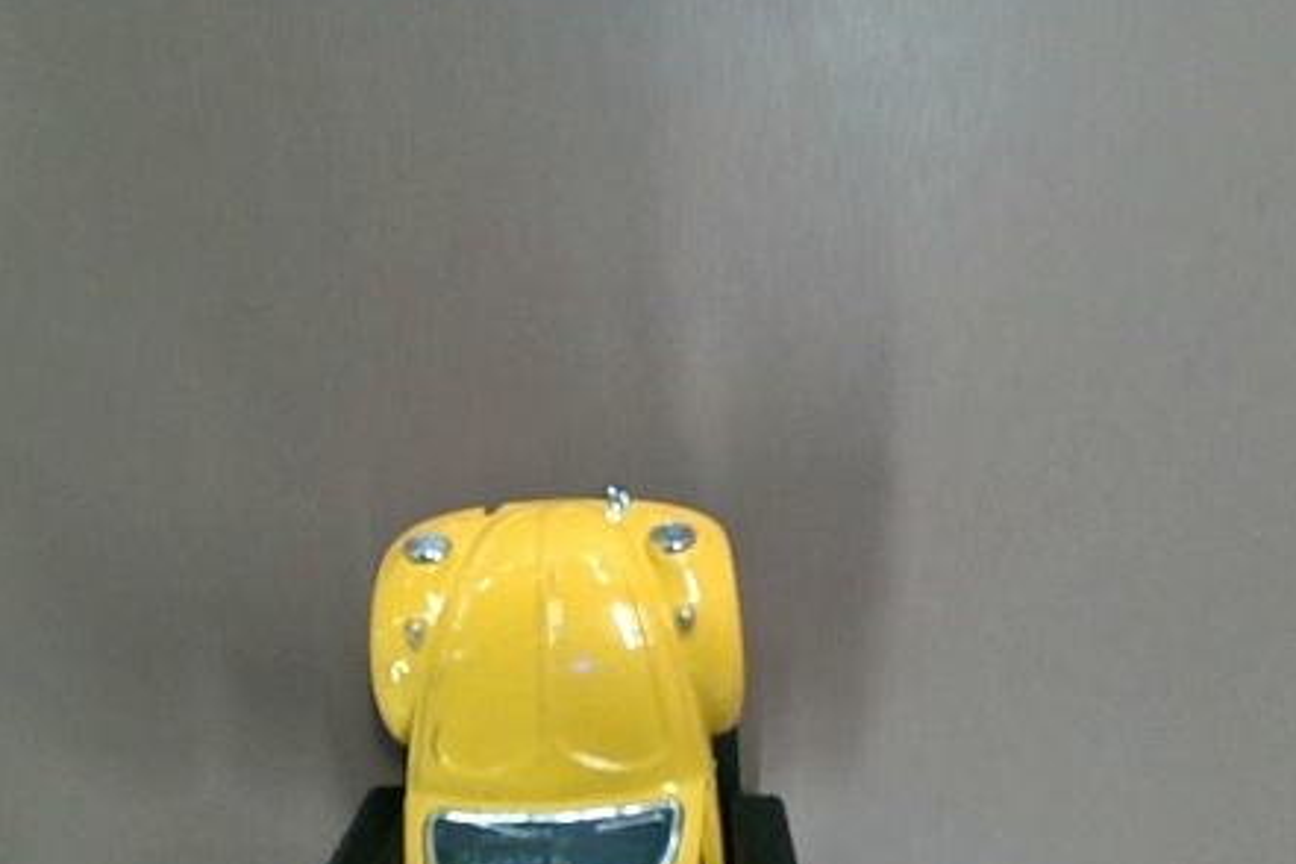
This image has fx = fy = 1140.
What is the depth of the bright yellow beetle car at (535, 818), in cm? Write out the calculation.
Physical span: about 3.5 cm
Opposite edges: (407, 818), (718, 818)
Apparent span = 718 - 407 = 311 px
Distance = focal length * physical span / apparent span = 1140 * 3.5 / 311 = 12.8 cm
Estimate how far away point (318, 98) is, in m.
0.156
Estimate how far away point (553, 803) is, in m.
0.126
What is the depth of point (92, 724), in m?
0.157
